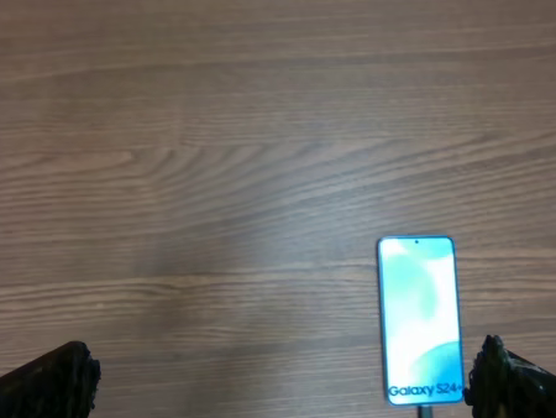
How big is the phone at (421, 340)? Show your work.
Real size ≈ 15.6 cm
Edge pixels: (416, 236), (425, 403)
Size in pixels = √((425 - 416)² + (403 - 236)²) = 167 px
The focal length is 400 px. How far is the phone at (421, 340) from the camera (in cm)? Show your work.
Distance = focal length × real size / size in pixels = 400 × 15.6 / 167 = 37.4 cm
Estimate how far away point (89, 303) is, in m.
0.372
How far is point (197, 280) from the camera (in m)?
0.381
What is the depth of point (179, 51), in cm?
40.7
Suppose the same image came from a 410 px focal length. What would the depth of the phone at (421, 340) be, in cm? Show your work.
Distance = focal length × real size / size in pixels = 410 × 15.6 / 167 = 38.3 cm
